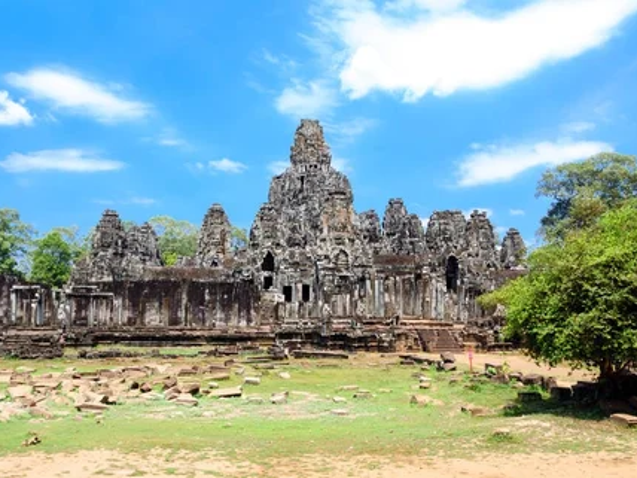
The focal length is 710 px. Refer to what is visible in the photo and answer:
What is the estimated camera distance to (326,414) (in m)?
13.8

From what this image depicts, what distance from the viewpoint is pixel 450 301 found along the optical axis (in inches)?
1625

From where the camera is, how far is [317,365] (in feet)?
82.1

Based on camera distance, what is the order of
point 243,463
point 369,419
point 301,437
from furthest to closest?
1. point 369,419
2. point 301,437
3. point 243,463

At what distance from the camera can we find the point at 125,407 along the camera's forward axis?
47.2 ft

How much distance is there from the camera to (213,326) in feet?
113

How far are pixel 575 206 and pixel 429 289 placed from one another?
17.0m

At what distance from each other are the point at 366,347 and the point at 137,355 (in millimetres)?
10131

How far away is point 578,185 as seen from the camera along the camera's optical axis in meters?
58.5

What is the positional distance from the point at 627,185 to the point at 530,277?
44768 mm

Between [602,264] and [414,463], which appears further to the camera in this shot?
[602,264]

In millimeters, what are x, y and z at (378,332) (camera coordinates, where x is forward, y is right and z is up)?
(33042, 2795, -4356)

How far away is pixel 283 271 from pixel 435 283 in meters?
8.43

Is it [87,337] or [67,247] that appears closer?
[87,337]

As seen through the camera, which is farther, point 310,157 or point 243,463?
point 310,157

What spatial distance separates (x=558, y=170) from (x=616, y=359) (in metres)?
49.6

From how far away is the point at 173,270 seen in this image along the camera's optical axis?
47.1m

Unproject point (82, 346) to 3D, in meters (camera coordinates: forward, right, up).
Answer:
(31.34, -10.50, -4.77)

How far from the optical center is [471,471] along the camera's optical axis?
895 centimetres

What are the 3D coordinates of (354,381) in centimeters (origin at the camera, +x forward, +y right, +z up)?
(2006, 103, -403)

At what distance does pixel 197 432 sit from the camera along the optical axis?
1163cm

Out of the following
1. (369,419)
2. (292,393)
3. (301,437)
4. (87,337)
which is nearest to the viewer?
(301,437)

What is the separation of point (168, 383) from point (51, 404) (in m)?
2.97
